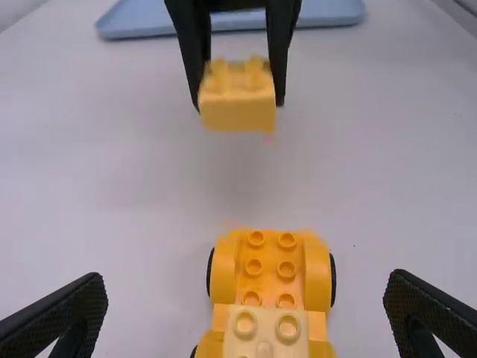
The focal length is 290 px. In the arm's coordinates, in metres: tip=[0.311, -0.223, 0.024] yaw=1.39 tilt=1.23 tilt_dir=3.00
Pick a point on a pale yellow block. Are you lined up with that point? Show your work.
Pale yellow block: pixel (266, 336)
Going straight down, the gripper lands at: (254, 315)
Error right in the image ≈ 0.004 m
Error up in the image ≈ -0.007 m
Image right, in the arm's axes = (cos(yaw), sin(yaw)) = (cos(1.39), sin(1.39)) = (0.180, 0.984)
Image up, in the arm's axes = (-sin(yaw), cos(yaw)) = (-0.984, 0.180)
Move = error right × image right + error up × image up = 0.004 × (0.180, 0.984) + (-0.007) × (-0.984, 0.180) = (0.008, 0.003) m
Goal = tip + move = (0.311, -0.223) + (0.008, 0.003) = (0.319, -0.220) m
Distance to move = √(0.008² + 0.003²) = 0.009 m
Lined up (within 0.02 m)? 0.009 < 0.02, so yes
